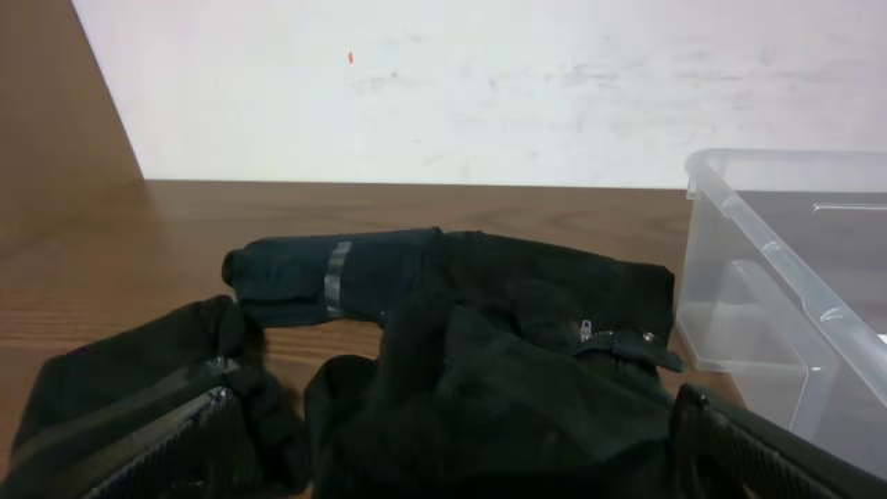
The Euclidean distance from the gripper fingertips to the container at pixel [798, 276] is 0.17 meters.
